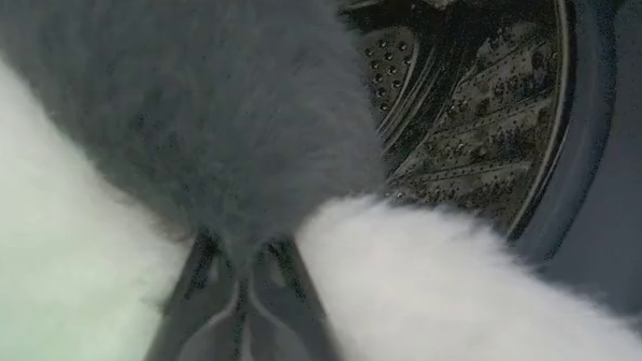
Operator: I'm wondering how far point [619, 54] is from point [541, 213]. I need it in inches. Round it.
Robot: Somewhere around 3 inches.
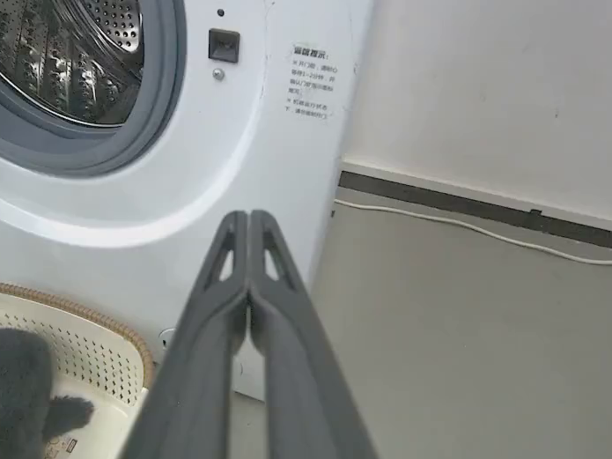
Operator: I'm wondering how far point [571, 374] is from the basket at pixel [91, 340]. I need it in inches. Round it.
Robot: Somewhere around 28 inches.
